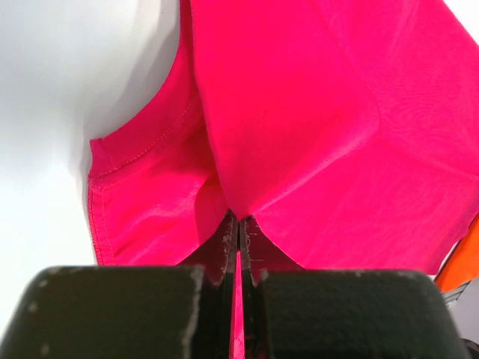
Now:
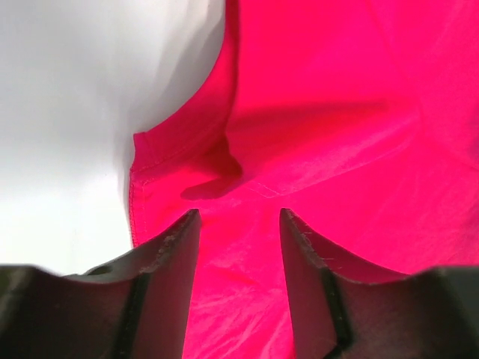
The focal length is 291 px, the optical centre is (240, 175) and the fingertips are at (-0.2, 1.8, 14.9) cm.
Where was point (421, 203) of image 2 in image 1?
[378, 198]
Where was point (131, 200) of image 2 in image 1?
[90, 206]
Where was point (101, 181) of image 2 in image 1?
[57, 180]
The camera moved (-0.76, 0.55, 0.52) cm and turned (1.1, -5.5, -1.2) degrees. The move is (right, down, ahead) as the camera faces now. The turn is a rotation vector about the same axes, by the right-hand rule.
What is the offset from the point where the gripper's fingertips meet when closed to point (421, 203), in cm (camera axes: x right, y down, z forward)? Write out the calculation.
Same point in image 1: (378, 198)
Lens distortion: small
Corrected for the turn = (378, 198) rotated by (-1.1, 5.5, 1.2) degrees = (414, 208)
Parallax in x = 414 - 421 = -7 px, too small to triangulate
Depth by eye ≈ 31.7 cm
Right of the camera ≈ 20.1 cm
Down from the camera ≈ 3.2 cm
From the fingertips = (right, down, depth) - fingertips = (20.1, 3.2, 31.7) - (-0.2, 1.8, 14.9) = (20.3, 1.4, 16.8) cm
Between the fingers? no
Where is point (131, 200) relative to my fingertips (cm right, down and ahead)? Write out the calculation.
Same point in image 1: (90, 206)
Lens distortion: small
Corrected for the turn = (90, 206) rotated by (-1.1, 5.5, 1.2) degrees = (123, 207)
Parallax in x = 123 - 131 = -8 px, too small to triangulate
Depth by eye ≈ 17.4 cm
Right of the camera = (x - centre x) * depth / focal length = (131 - 240) * 17.4 / 291 = -6.5 cm
Down from the camera = (y - centre y) * depth / focal length = (200 - 175) * 17.4 / 291 = 1.5 cm
From the fingertips = (right, down, depth) - fingertips = (-6.5, 1.5, 17.4) - (-0.2, 1.8, 14.9) = (-6.3, -0.3, 2.5) cm
Between the fingers? no
